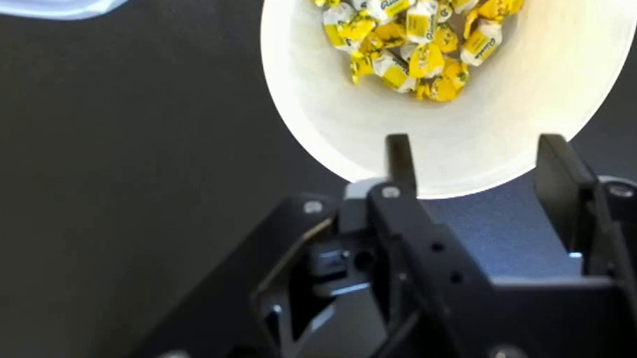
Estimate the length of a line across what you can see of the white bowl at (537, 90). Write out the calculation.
Actual span ≈ 16.1 cm
Edges: (261, 32), (633, 32)
Span in pixels = 633 - 261 = 372 px
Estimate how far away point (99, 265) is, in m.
0.336
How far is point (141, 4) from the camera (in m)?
0.263
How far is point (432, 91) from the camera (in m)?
0.286
